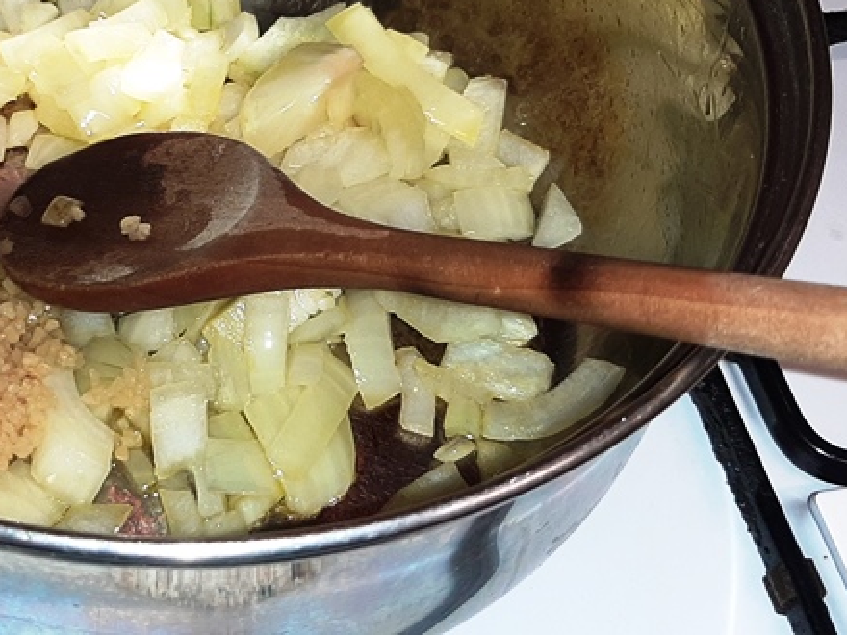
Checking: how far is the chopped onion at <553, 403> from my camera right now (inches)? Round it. I'd say 13 inches.
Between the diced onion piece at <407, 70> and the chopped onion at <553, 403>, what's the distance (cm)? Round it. It comes to 7 centimetres.
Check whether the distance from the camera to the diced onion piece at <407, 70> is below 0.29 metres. No.
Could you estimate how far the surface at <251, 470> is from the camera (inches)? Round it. The surface at <251, 470> sits about 13 inches away.
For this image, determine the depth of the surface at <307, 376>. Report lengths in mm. The camera is 331 millimetres from the surface at <307, 376>.
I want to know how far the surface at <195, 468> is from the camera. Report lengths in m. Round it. The surface at <195, 468> sits about 0.32 metres away.
